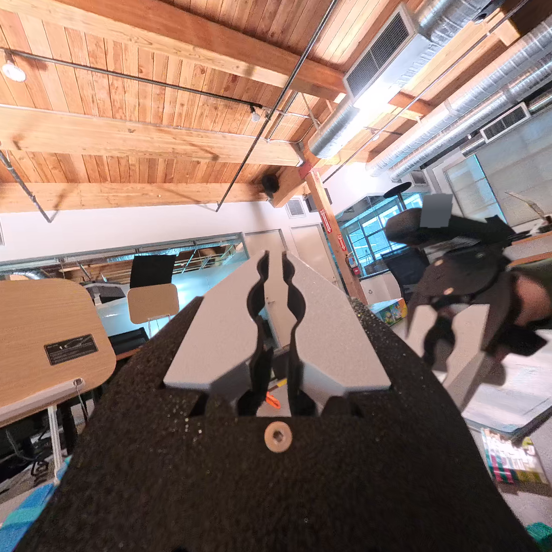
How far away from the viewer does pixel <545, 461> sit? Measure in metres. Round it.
Somewhere near 0.19 m.
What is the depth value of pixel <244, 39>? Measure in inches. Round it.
Around 88 in.
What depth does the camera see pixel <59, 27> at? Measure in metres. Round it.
The depth is 1.81 m.
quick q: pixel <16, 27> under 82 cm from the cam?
no
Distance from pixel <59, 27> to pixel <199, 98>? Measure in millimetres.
Approximately 1235 mm.
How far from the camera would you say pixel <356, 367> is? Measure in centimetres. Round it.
7 cm, roughly.
